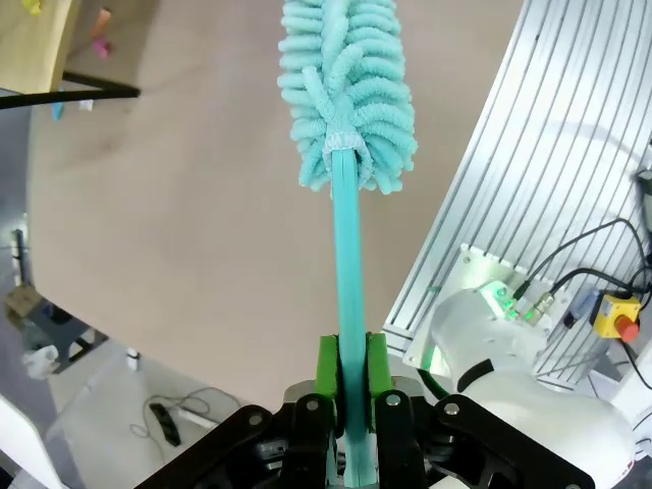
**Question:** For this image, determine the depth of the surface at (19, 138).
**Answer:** 1.400 m

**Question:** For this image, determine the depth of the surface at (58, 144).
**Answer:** 0.432 m

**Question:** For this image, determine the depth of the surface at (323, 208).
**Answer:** 0.425 m

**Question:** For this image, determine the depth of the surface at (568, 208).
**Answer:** 0.517 m

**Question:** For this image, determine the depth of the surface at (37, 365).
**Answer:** 1.212 m

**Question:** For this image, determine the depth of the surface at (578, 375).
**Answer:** 0.625 m

